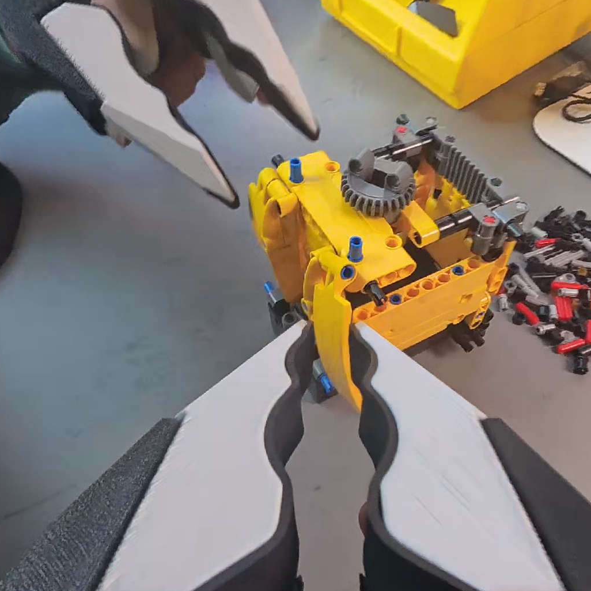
Now find how far the point at (124,98) is from the point at (45,45). Use centimetres. Leave out the unit.
3.6
Now find how far the point at (189,491) is from the point at (64,448). Use centimetres. Leave out the unit.
19.4
Now find how far the point at (249,75) is from the point at (201,462). Use centimetres. Leave out the unit.
20.1
Could you check which is nearer to the camera, the point at (124,98) or the point at (534,340)?
point at (124,98)
depth from camera for the point at (189,491)
Use centimetres. Leave out the unit.
7.6
